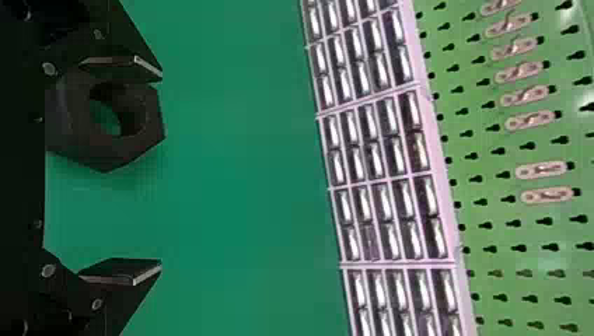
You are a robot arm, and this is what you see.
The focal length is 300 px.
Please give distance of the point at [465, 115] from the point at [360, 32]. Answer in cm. 28.9
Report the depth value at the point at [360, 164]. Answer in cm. 62.4
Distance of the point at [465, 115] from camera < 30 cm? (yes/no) No.
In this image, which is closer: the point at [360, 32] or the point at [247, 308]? point at [247, 308]
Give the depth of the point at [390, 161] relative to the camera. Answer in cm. 59.2
